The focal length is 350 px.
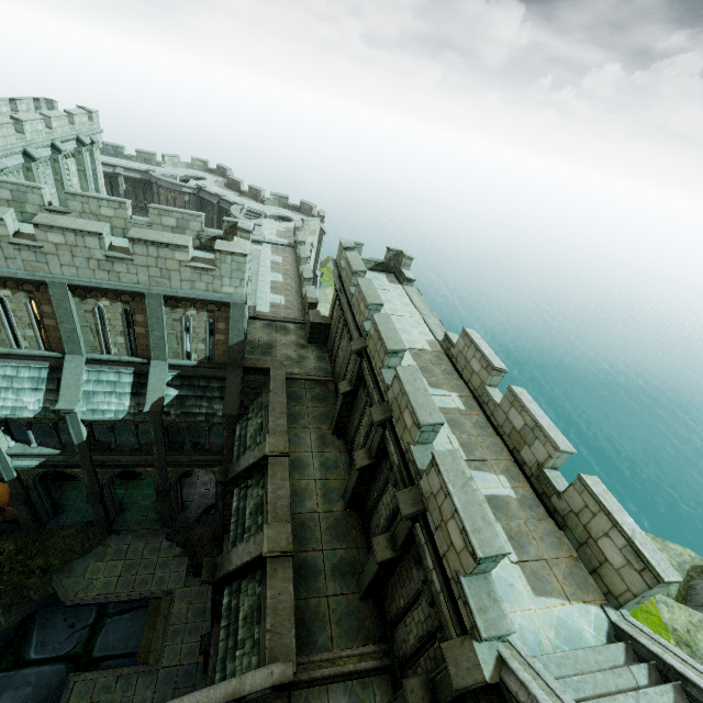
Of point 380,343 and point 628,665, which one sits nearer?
point 628,665

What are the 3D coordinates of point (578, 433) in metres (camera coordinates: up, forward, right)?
(-12.77, 54.84, 35.39)

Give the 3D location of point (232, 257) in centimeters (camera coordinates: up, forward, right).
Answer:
(362, 1355, -460)

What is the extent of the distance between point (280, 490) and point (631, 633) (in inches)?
369

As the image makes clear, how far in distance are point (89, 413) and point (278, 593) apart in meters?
11.7

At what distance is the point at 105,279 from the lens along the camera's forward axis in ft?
43.3

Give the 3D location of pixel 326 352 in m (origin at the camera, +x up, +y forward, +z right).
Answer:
(-0.03, 20.36, -1.43)

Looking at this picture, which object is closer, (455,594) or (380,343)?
(455,594)

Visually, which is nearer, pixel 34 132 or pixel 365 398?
pixel 365 398

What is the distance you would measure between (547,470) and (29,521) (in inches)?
945

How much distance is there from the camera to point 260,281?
26.3m

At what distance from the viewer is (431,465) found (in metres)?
7.81

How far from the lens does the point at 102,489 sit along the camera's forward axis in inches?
712

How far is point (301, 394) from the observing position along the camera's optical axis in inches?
672

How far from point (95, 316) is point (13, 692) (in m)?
15.8

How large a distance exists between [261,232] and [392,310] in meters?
22.2

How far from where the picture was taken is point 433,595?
7.26 m

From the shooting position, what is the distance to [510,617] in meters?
5.98

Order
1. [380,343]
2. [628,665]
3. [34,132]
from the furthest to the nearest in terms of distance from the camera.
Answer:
[34,132], [380,343], [628,665]

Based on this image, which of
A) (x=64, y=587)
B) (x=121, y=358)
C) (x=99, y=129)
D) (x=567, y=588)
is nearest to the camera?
(x=567, y=588)

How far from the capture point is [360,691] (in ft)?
29.3

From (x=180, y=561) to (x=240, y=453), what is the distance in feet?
30.9

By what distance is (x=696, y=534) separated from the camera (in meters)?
48.7
